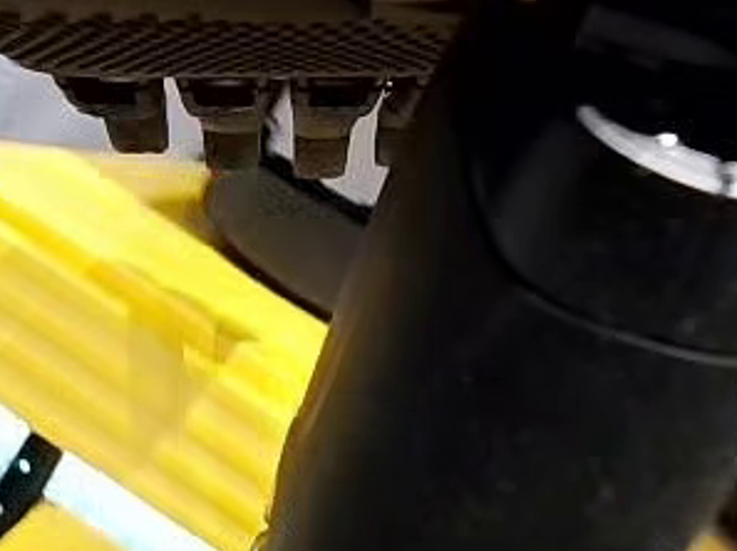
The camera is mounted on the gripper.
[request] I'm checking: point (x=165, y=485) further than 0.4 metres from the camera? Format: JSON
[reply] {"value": false}
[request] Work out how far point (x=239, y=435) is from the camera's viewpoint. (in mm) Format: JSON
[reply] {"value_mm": 225}
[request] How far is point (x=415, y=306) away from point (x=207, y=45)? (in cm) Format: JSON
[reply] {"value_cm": 3.6}
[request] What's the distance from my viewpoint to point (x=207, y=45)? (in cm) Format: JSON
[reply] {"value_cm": 7.8}
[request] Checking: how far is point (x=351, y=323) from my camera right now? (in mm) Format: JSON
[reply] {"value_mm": 87}
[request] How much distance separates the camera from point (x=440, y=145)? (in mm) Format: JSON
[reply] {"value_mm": 71}
